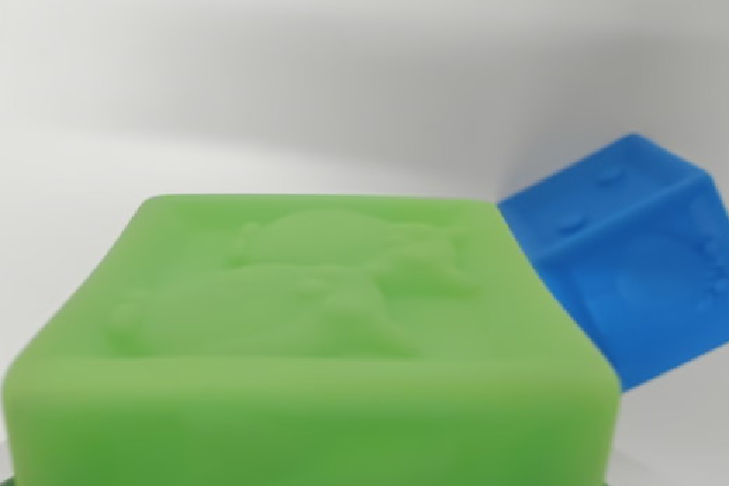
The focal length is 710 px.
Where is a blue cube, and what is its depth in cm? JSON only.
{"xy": [628, 235], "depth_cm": 20.6}
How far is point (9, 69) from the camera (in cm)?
24.3
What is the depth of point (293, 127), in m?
0.249
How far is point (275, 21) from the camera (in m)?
0.238
